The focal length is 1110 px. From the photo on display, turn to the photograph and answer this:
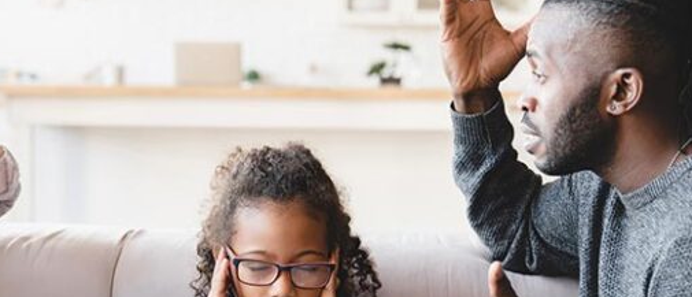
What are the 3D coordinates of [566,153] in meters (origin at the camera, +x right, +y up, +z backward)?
(0.25, -0.01, -1.32)

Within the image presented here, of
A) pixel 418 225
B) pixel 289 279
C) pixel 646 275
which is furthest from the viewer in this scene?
pixel 418 225

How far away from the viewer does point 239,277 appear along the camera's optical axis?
1583 millimetres

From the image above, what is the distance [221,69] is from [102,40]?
1.06 meters

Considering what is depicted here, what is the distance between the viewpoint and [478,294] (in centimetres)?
183

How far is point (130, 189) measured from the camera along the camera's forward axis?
543cm

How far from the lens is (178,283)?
179cm

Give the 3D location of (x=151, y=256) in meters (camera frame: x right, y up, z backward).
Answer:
(-0.33, -0.18, -1.84)

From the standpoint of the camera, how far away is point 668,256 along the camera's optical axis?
1.23 metres

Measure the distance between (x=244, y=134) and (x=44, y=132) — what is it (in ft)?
3.18

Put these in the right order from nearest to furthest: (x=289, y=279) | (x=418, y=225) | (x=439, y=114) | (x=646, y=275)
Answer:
(x=646, y=275), (x=289, y=279), (x=439, y=114), (x=418, y=225)

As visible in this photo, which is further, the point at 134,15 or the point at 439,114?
the point at 134,15

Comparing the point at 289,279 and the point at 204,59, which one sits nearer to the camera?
the point at 289,279

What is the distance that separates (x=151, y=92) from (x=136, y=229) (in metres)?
2.59

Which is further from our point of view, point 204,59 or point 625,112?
point 204,59

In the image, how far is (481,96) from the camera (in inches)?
66.1

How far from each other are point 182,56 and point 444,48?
3.25 metres

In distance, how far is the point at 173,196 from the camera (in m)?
5.47

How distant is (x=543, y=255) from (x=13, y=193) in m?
0.88

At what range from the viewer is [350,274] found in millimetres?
1761

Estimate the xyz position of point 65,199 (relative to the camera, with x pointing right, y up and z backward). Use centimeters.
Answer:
(-138, -25, -536)

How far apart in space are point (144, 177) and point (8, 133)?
0.70 metres

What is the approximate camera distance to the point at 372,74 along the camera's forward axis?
534 centimetres
